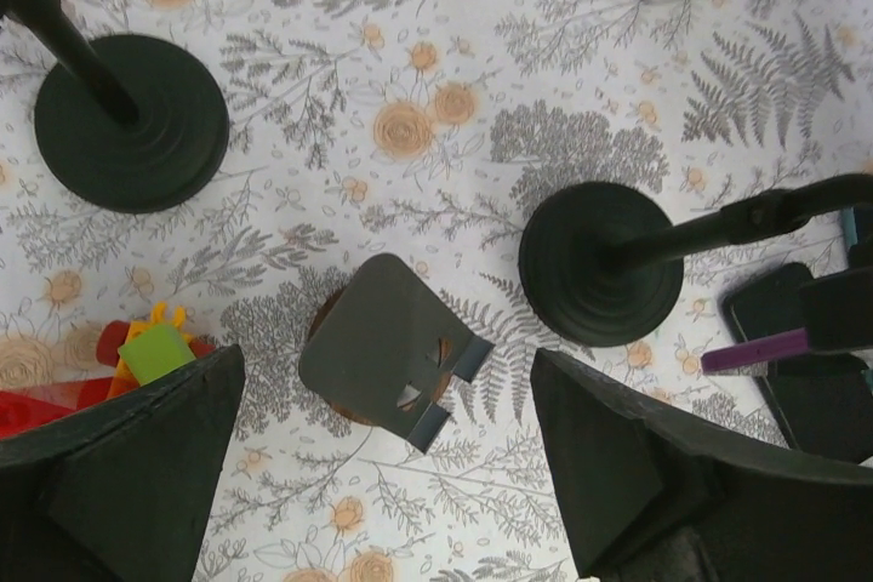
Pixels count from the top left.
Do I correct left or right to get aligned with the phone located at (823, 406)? right
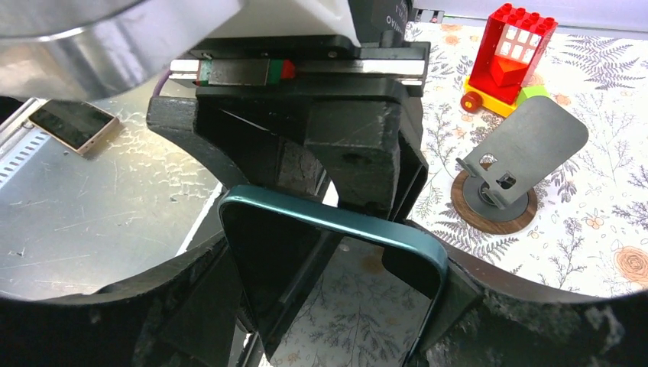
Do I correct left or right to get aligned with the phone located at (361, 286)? right
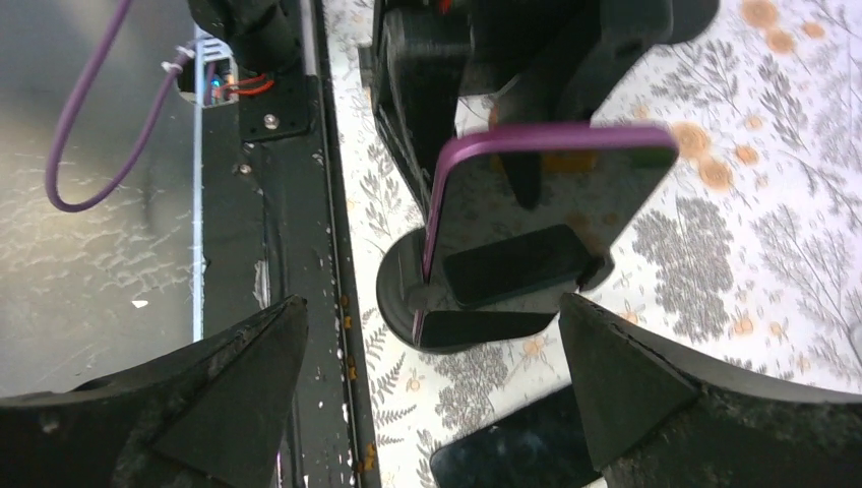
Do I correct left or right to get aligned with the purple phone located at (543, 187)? right
